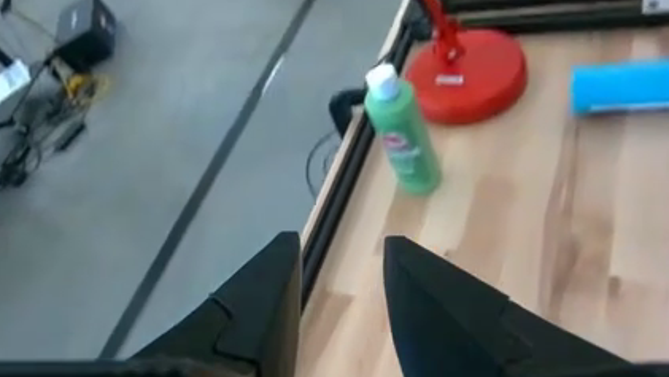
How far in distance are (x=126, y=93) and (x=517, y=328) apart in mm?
2837

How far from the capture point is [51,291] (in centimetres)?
195.2

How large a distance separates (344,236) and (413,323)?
19.77 inches

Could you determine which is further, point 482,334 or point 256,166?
point 256,166

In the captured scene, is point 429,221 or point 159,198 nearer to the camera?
point 429,221

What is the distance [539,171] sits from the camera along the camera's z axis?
0.553m

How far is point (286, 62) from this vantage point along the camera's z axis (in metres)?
2.265

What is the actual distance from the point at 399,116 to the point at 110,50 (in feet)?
9.427

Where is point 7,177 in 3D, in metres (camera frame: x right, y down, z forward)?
(-1.678, -0.055, 2.503)

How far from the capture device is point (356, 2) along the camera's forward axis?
2344 mm

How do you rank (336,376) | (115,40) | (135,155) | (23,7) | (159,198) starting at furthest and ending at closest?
1. (23,7)
2. (115,40)
3. (135,155)
4. (159,198)
5. (336,376)

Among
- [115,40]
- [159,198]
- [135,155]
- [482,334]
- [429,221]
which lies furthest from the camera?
[115,40]

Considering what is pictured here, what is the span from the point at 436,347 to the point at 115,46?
3.303 meters

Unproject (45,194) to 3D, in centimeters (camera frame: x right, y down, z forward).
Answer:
(-137.9, 3.2, 234.9)

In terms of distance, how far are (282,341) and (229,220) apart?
70.66 inches

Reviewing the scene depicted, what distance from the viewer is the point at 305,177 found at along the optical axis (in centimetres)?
181.7

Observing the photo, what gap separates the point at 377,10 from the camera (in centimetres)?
224.5

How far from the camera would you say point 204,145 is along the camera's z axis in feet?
6.993

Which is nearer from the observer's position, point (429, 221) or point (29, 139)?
point (429, 221)

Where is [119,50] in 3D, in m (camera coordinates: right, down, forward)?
(-1.274, -0.820, 2.927)

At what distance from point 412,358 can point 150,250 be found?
193.7 cm

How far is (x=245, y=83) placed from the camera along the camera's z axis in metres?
2.287

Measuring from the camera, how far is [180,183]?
204.8 centimetres
